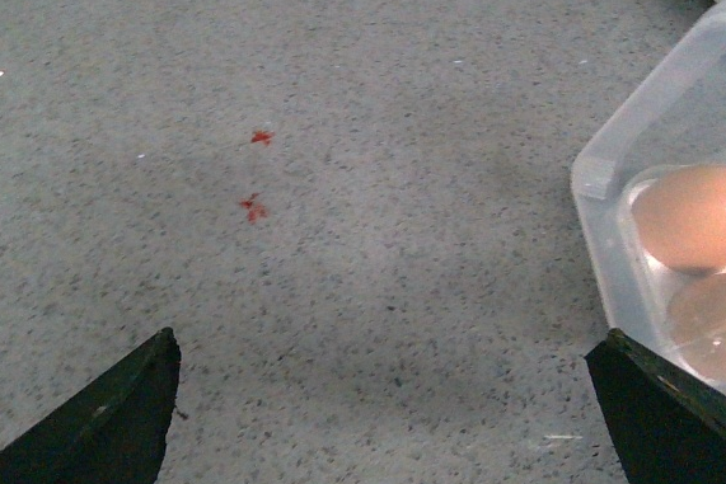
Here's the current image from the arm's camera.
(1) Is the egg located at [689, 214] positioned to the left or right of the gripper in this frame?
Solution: right
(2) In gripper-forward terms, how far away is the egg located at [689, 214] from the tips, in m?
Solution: 0.09
